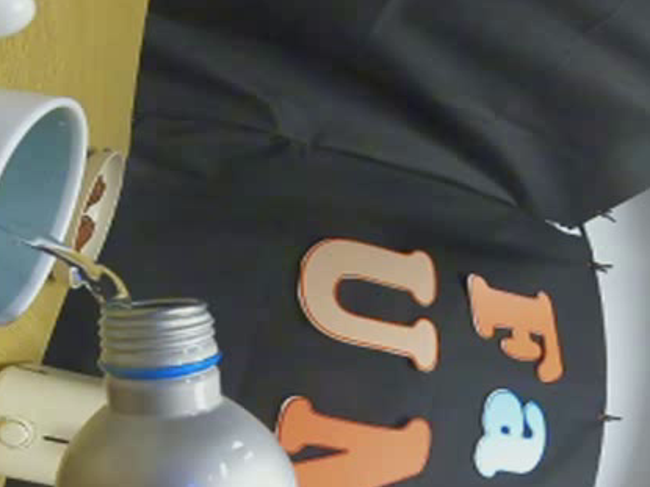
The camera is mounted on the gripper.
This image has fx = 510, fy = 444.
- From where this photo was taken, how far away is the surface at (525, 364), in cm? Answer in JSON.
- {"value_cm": 103.0}
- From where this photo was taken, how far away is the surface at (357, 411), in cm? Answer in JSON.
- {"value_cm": 85.0}
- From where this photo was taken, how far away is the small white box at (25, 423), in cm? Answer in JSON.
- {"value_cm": 39.3}
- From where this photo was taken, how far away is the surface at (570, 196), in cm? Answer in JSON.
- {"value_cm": 108.0}
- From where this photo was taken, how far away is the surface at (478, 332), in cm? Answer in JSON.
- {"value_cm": 101.0}
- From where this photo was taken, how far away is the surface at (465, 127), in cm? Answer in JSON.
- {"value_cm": 91.3}
